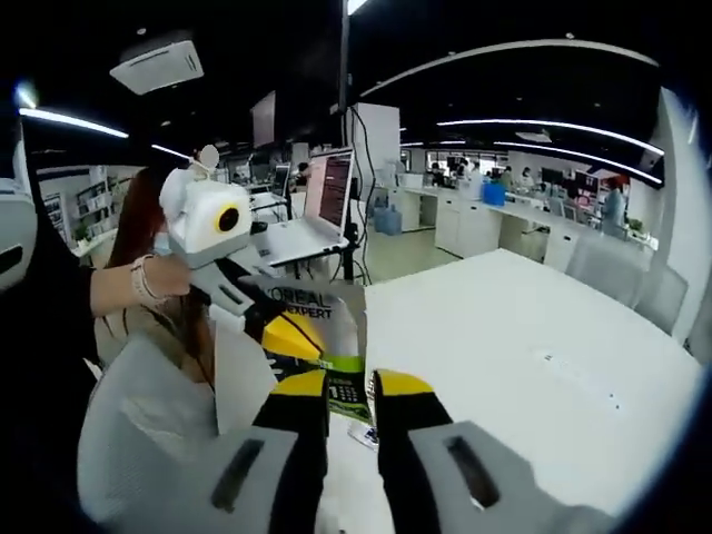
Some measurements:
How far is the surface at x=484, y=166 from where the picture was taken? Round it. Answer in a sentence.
The distance between the lens and the surface at x=484, y=166 is 481 centimeters.
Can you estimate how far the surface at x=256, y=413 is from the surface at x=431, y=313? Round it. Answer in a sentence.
The estimated distance from the surface at x=256, y=413 to the surface at x=431, y=313 is 43 centimeters.
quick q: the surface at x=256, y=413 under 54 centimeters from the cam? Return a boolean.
True
